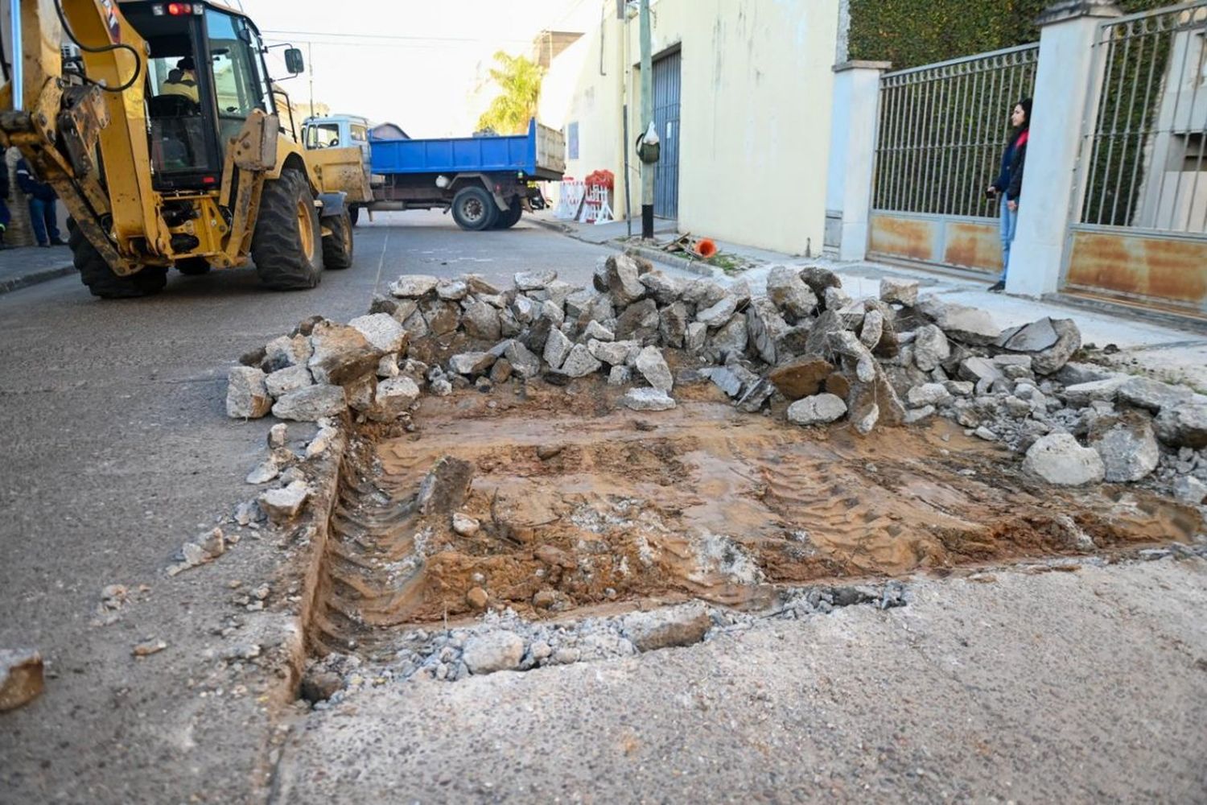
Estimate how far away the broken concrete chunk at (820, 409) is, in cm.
495.3
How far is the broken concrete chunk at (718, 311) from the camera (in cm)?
604.7
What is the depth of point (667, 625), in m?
2.713
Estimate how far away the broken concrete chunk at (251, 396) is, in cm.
445.3
